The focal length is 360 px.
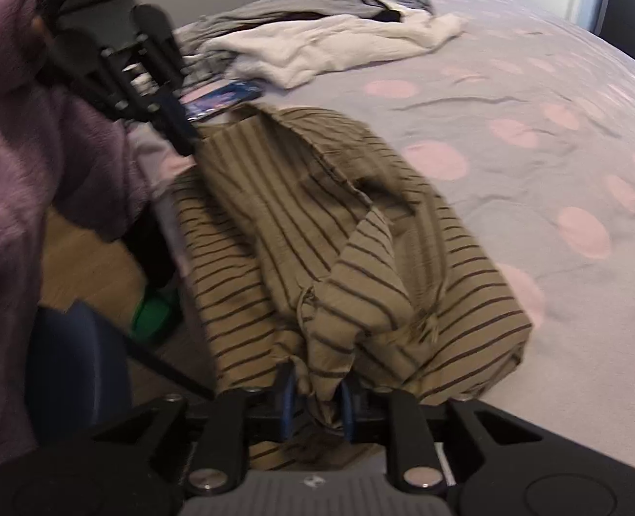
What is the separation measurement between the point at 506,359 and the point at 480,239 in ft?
0.408

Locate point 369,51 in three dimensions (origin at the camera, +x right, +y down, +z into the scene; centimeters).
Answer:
(8.0, -32.4, 50.6)

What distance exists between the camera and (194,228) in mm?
285

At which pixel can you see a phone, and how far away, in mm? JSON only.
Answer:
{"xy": [221, 100], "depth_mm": 478}

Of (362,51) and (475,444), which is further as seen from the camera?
(362,51)

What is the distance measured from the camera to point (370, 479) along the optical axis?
0.177 ft

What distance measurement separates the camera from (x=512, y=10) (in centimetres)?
93.5

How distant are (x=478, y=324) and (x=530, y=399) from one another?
76 mm

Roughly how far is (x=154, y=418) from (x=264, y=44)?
1.818ft

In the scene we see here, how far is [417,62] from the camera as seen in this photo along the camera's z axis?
21.57 inches

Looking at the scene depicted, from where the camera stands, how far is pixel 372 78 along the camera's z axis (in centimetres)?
50.3

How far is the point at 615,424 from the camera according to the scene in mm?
199

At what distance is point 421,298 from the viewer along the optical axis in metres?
0.230

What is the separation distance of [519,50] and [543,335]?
2.380 feet

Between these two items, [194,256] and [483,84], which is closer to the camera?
[194,256]

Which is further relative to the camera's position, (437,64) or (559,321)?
(437,64)

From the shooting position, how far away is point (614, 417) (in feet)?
0.666

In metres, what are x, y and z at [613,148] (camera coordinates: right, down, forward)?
(0.459, -0.181, 0.416)
